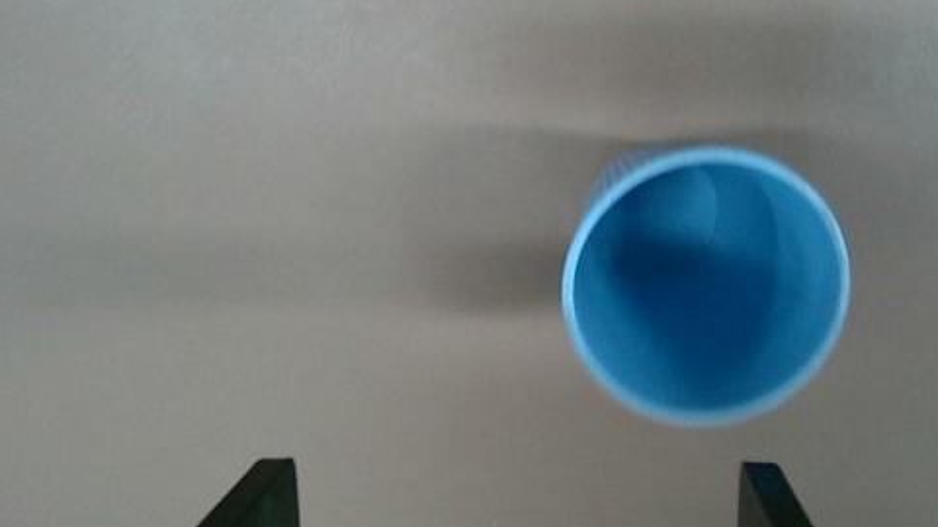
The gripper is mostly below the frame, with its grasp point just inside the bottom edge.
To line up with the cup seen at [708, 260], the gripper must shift right.
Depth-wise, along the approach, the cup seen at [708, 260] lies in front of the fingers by 0.151 m.
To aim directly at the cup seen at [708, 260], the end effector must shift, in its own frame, up.
